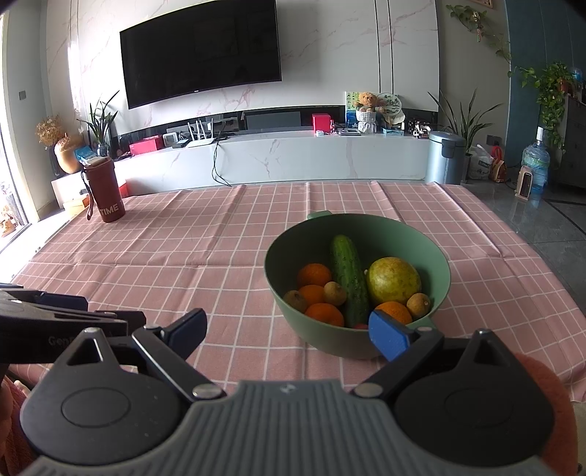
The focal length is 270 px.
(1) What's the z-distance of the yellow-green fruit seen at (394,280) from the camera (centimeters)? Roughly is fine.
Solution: 28
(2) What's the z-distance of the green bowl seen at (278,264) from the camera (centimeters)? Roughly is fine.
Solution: 31
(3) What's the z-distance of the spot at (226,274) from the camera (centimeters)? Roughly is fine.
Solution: 40
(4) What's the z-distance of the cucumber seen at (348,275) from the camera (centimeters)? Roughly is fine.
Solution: 31
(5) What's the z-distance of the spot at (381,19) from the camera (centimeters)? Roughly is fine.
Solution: 138
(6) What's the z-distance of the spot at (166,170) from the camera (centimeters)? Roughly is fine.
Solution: 184
